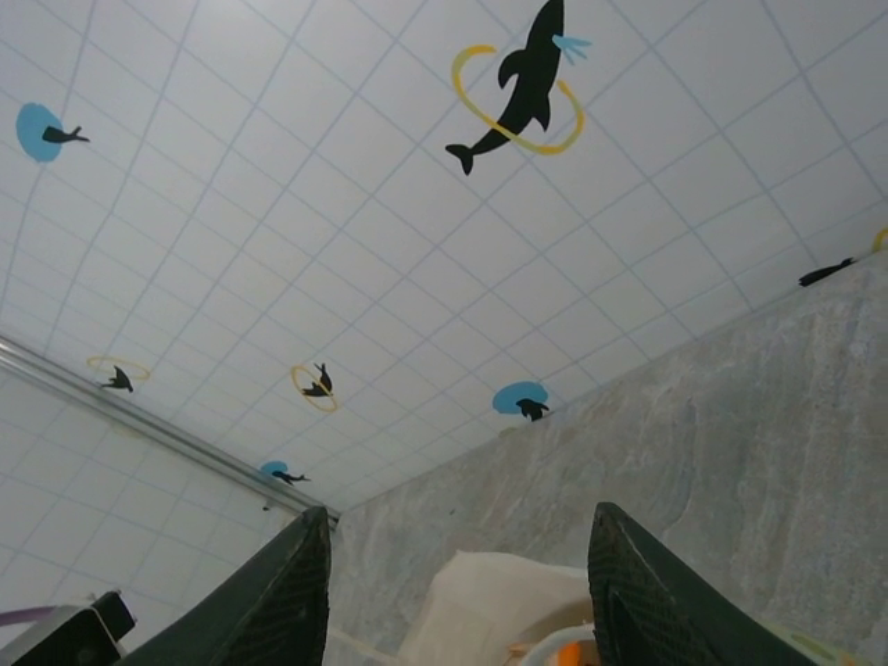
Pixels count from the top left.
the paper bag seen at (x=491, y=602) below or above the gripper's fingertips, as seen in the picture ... below
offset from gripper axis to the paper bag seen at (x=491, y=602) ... right: 2 centimeters / down: 17 centimeters
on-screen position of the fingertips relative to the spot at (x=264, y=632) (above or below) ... above
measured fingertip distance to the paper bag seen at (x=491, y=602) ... 21 centimeters
